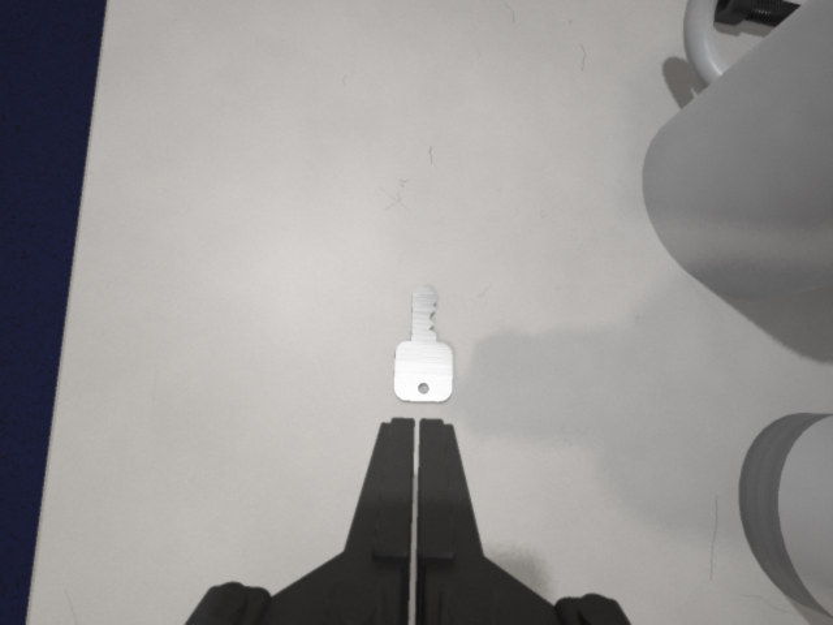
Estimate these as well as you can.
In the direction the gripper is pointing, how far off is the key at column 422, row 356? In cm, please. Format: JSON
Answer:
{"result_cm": 5.1}
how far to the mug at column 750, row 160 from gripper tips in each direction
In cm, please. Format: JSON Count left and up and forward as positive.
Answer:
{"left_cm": -10.1, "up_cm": 6.8, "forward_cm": 5.5}
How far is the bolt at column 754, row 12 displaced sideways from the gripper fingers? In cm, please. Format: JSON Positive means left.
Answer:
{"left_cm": -15.0}
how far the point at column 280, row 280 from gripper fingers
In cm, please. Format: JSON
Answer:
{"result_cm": 8.0}
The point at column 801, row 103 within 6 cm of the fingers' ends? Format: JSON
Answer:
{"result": false}
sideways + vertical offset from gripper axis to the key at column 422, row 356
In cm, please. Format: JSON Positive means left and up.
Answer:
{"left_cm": -0.1, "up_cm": 0.6}
